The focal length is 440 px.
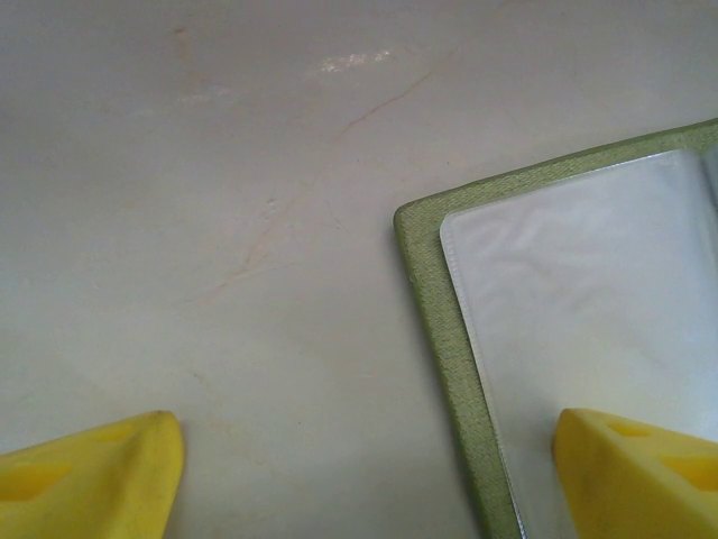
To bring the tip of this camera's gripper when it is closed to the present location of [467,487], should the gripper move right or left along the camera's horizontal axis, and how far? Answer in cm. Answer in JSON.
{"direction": "right", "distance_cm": 2.3}

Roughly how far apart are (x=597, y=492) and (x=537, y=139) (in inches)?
3.01

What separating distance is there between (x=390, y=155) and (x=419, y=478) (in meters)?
0.075

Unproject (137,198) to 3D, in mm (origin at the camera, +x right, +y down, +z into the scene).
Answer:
(-50, -16, 99)

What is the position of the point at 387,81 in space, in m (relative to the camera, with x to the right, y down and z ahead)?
(0.007, -0.044, 0.104)

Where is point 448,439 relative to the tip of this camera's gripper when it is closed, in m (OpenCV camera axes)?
(0.019, 0.004, 0.007)

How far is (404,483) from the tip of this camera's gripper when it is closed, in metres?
0.017

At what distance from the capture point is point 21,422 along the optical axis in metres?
0.095

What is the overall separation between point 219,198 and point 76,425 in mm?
59

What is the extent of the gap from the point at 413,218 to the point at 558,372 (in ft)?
0.163

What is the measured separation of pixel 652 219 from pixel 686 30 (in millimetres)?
49

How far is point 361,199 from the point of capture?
4.03 inches

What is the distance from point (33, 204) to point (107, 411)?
0.049 meters

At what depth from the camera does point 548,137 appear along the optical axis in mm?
106

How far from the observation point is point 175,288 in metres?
0.098

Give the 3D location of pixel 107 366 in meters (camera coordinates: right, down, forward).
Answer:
(-0.056, 0.022, 0.096)

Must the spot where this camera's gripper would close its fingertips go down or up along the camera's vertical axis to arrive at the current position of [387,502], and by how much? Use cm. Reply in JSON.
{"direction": "down", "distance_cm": 1.8}

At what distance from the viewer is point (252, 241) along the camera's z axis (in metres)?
0.100

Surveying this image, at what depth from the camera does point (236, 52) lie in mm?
102

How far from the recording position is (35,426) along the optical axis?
0.095 meters

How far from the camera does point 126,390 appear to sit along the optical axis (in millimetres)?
96

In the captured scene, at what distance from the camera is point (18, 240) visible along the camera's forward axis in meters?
0.097
